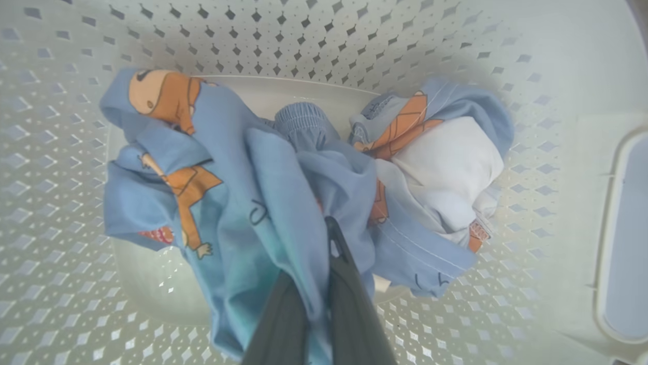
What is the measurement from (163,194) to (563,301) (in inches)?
8.05

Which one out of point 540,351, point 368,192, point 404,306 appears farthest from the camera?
point 404,306

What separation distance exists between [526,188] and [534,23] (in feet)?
0.29

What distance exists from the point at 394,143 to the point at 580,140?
0.303 feet

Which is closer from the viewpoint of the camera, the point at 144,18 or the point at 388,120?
the point at 144,18

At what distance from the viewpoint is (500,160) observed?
14.1 centimetres

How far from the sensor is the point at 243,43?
0.14m

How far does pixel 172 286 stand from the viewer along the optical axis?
0.575ft

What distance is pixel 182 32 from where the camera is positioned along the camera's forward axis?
123 millimetres

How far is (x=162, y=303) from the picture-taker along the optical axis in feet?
0.57

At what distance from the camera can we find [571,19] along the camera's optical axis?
103 millimetres

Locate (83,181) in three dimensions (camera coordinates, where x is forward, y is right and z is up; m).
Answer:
(0.132, -0.127, 0.001)

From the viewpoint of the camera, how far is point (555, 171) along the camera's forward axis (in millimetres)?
136

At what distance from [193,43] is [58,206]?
10.4 centimetres

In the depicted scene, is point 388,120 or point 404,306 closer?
point 388,120

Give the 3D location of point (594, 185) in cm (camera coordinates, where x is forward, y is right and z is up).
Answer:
(12.0, 13.5, -0.1)

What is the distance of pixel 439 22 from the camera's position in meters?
0.12

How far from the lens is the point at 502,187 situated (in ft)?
0.54

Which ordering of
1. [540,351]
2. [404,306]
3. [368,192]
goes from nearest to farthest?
1. [368,192]
2. [540,351]
3. [404,306]

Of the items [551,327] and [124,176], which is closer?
[124,176]

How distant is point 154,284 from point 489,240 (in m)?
0.23

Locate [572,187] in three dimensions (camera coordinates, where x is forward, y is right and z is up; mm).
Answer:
(129, 132, -2)

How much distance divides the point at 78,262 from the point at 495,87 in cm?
25.2
